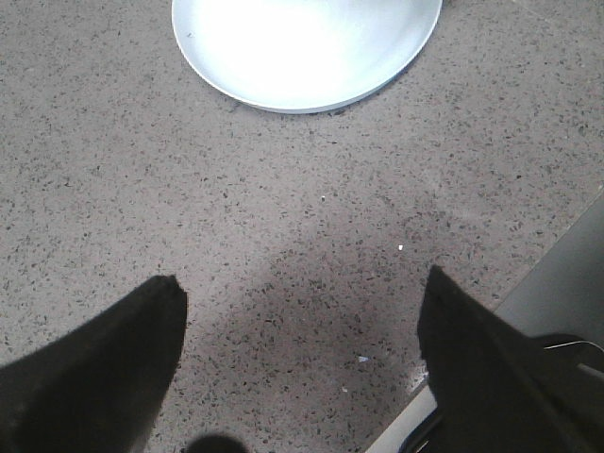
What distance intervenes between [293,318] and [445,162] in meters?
0.130

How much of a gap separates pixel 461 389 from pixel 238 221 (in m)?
0.204

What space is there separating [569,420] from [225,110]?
0.917ft

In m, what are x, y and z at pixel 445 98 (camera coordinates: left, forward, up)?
(-0.092, 0.298, 0.068)

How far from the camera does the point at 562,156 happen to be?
276mm

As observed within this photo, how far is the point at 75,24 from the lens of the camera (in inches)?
14.04

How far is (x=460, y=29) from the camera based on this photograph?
0.315m

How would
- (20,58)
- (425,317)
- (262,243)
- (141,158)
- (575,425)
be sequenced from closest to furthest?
1. (575,425)
2. (425,317)
3. (262,243)
4. (141,158)
5. (20,58)

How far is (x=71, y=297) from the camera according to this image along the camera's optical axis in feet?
0.912

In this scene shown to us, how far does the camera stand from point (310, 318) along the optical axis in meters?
0.258

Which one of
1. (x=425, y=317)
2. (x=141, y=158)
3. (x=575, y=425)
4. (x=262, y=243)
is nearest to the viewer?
(x=575, y=425)

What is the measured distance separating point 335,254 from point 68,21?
276mm

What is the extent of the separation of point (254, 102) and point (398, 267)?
133mm

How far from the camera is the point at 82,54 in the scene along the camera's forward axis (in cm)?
34.5

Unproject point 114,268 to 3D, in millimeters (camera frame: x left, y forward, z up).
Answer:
(114, 282, -38)

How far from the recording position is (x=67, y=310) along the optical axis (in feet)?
0.904

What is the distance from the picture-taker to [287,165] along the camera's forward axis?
29.3 cm

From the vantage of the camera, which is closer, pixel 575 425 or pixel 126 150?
pixel 575 425

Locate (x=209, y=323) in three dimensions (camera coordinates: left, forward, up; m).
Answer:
(0.053, 0.264, -0.067)

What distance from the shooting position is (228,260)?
0.276 meters

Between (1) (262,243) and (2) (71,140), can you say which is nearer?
(1) (262,243)

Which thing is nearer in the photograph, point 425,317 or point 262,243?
point 425,317

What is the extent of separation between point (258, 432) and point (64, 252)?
160 millimetres
